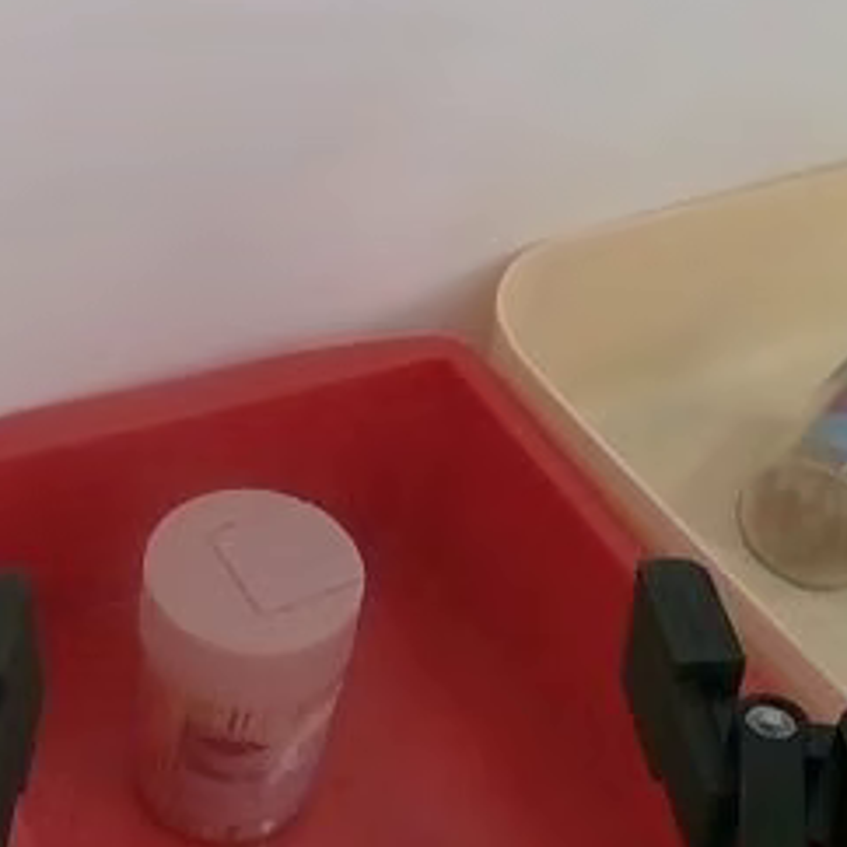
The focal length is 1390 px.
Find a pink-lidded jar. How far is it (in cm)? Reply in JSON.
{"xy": [253, 579], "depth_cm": 30.8}
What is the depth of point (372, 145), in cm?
36.7
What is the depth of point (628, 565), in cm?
34.3
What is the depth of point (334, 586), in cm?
30.9
